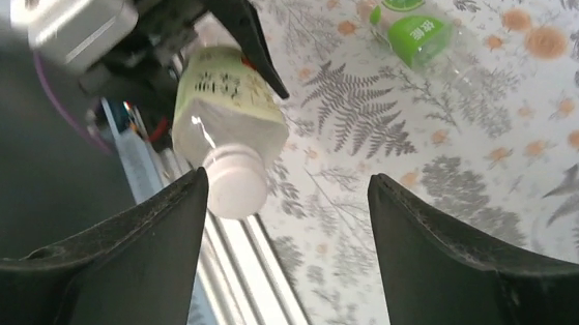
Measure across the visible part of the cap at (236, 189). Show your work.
Physical size ≈ 3.6 cm
Edges: (232, 143), (240, 219)
Size in the image = sqrt((240 - 232)^2 + (219 - 143)^2) = 76 px
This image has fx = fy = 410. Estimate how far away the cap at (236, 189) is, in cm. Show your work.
Depth = focal length * physical size / size in the image = 410 * 3.6 / 76 = 19.4 cm
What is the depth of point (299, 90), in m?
0.51
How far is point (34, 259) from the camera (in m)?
0.07
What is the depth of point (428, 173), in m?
0.44
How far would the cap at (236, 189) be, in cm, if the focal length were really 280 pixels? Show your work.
Depth = focal length * physical size / size in the image = 280 * 3.6 / 76 = 13.3 cm
